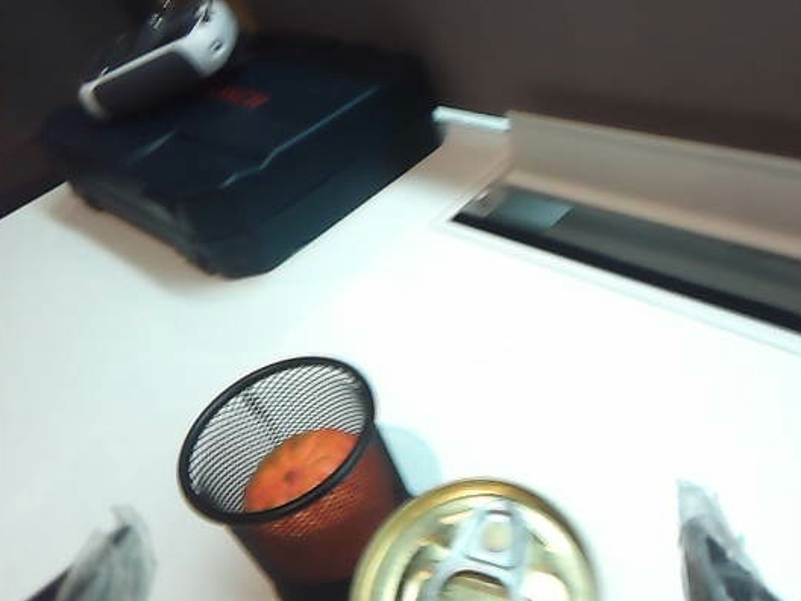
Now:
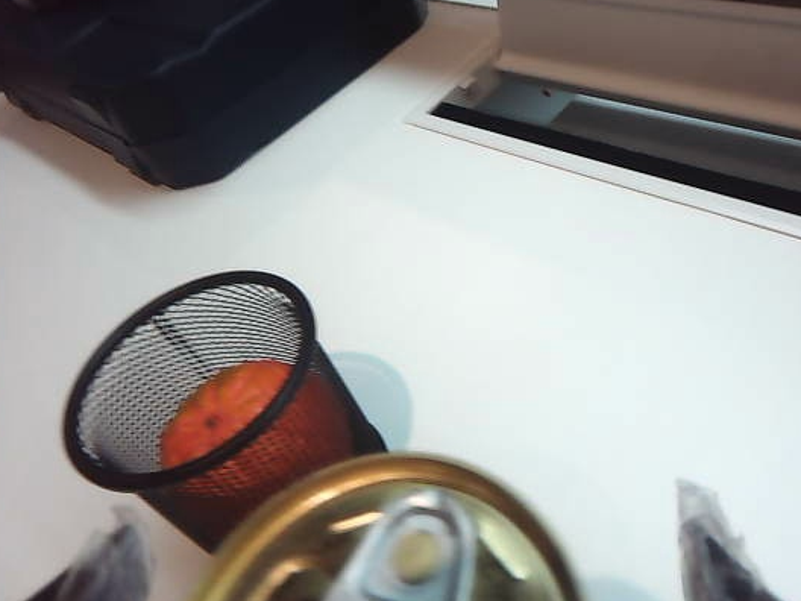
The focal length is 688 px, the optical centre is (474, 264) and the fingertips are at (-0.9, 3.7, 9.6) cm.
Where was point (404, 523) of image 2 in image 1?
[486, 518]
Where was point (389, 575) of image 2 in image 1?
[481, 546]
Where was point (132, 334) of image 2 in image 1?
[225, 405]
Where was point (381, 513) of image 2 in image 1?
[471, 512]
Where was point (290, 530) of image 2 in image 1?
[418, 521]
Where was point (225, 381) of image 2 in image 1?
[297, 445]
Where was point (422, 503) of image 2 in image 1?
[495, 507]
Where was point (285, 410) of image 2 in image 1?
[353, 468]
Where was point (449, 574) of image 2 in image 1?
[517, 546]
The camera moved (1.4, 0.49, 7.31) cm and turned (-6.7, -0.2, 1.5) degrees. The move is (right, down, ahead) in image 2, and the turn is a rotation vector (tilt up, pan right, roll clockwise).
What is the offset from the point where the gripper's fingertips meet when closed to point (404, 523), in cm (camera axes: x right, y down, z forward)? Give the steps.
In image 1: (486, 518)
Lens distortion: small
Corrected for the turn = (486, 518) rotated by (6.7, 0.2, -1.5) degrees = (493, 430)
Disparity in y = 430 - 523 = -93 px
Pixels from centre = 430 - 264 = 166 px
Depth = (focal length * move down - pixels from centre * move ahead) / disparity = (688 * 0.49 - 166 * 7.31) / (-93) = (337.12 - 1213.46) / (-93) = -876.34 / (-93) = 9.4 cm
Right of the camera = (x - centre x) * depth / focal length = (404 - 474) * 9.4 / 688 = -1.0 cm
Down from the camera = (y - centre y) * depth / focal length = (523 - 264) * 9.4 / 688 = 3.5 cm
Offset = (right, down, depth) - fingertips = (-1.0, 3.5, 9.4) - (-0.9, 3.7, 9.6) = (-0.1, -0.2, -0.2) cm
Would closing now pinch that exact spot? yes
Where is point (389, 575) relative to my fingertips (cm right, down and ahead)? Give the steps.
In image 1: (481, 546)
Lens distortion: small
Corrected for the turn = (481, 546) rotated by (6.7, 0.2, -1.5) degrees = (489, 456)
Disparity in y = 456 - 575 = -119 px
Pixels from centre = 456 - 264 = 192 px
Depth = (focal length * move down - pixels from centre * move ahead) / disparity = (688 * 0.49 - 192 * 7.31) / (-119) = (337.12 - 1403.52) / (-119) = -1066.4 / (-119) = 9.0 cm
Right of the camera = (x - centre x) * depth / focal length = (389 - 474) * 9.0 / 688 = -1.1 cm
Down from the camera = (y - centre y) * depth / focal length = (575 - 264) * 9.0 / 688 = 4.1 cm
Offset = (right, down, depth) - fingertips = (-1.1, 4.1, 9.0) - (-0.9, 3.7, 9.6) = (-0.2, 0.4, -0.6) cm
Would closing now pinch that exact spot? yes
